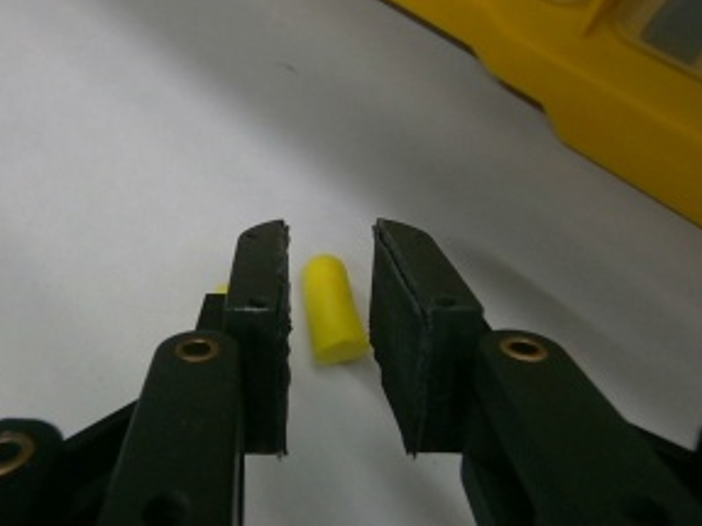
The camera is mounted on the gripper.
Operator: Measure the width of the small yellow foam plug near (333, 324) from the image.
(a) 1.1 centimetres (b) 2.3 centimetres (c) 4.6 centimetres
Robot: a
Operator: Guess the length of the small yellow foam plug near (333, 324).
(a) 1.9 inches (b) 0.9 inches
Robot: b
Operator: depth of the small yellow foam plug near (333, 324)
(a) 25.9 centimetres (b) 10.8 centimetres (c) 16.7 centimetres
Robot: b
